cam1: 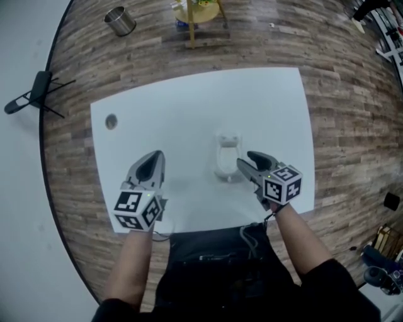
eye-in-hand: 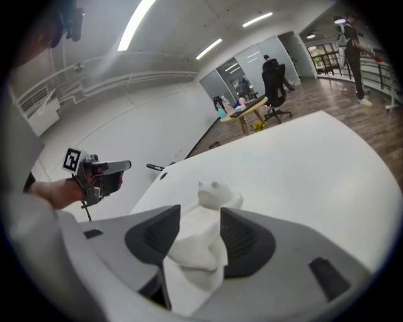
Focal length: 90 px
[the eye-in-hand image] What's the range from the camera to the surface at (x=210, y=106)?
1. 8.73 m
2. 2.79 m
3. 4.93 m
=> 3.
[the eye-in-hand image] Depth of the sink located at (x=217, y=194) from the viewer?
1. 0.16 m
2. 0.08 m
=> 1.
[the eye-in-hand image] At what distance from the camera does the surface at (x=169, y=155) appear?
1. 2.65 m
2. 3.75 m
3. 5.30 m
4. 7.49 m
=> 1.
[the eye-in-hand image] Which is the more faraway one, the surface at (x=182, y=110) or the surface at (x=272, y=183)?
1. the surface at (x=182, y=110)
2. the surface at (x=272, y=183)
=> 1.
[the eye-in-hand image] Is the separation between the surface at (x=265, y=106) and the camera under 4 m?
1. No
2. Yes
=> 2.
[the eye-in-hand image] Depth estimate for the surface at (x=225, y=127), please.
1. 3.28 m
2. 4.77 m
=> 1.
